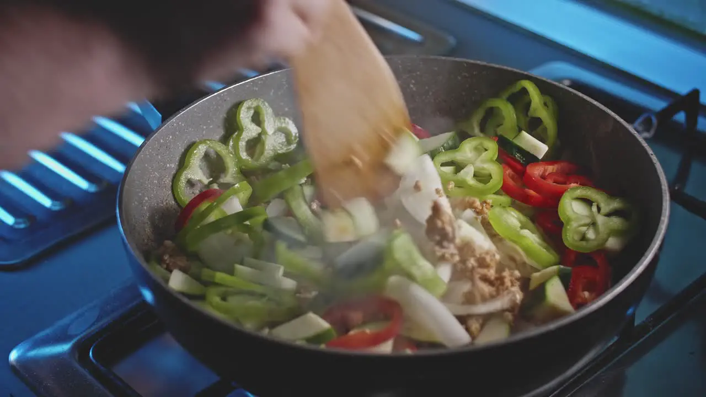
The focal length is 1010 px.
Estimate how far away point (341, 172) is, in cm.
52.7
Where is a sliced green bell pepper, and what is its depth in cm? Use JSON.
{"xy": [247, 306], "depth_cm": 46.4}
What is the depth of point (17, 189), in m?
0.635
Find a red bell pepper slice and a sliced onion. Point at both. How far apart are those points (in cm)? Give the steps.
Red bell pepper slice: at (362, 316), depth ≈ 45.9 cm
Sliced onion: at (427, 311), depth ≈ 45.3 cm
Gap across the image ≈ 2.9 cm
Depth gap = 45.9 − 45.3 = 0.6 cm
Distance = √(gap across the image² + depth gap²) = √(2.9² + 0.6²) = 3.0 cm
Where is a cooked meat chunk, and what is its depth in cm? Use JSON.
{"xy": [442, 233], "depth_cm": 48.8}
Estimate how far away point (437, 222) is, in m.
0.488
